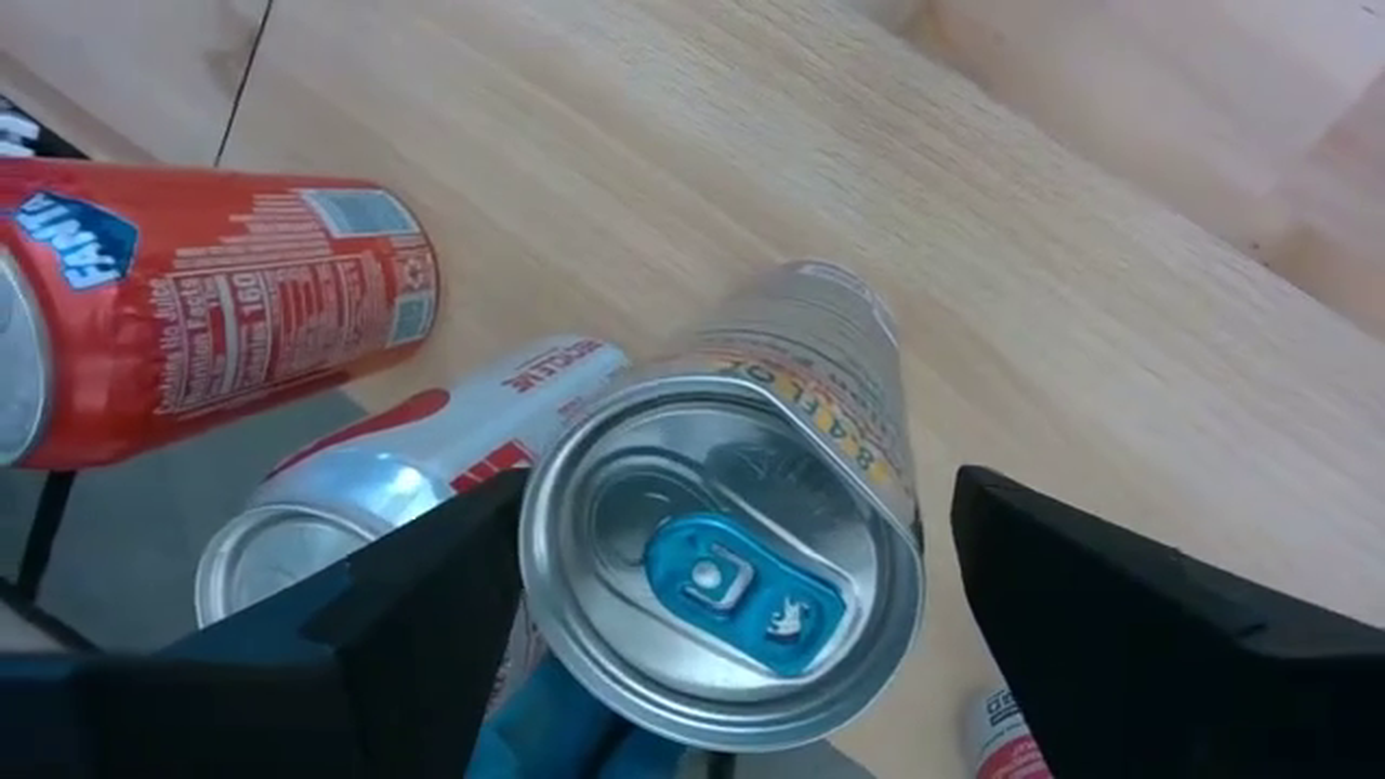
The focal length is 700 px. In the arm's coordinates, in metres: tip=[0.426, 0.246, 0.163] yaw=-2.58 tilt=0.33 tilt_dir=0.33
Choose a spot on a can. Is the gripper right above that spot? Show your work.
Can: at (726, 552)
Where the gripper would land: (750, 509)
Error right in the picture ≈ 0.000 m
Error up in the picture ≈ 0.000 m
Picture right, in the arm's axes = (cos(yaw), sin(yaw)) = (cos(-2.58), sin(-2.58)) = (-0.846, -0.533)
Picture up, in the arm's axes = (-sin(yaw), cos(yaw)) = (0.533, -0.846)
Move = error right * picture right + error up * picture up = 0.000 * (-0.846, -0.533) + 0.000 * (0.533, -0.846) = (0.000, 0.000) m
Goal = tip + move = (0.426, 0.246) + (0.000, 0.000) = (0.426, 0.246) m
Distance to move = sqrt(0.000^2 + 0.000^2) = 0.000 m
Lined up (within 0.02 m)? 0.000 < 0.02, so yes
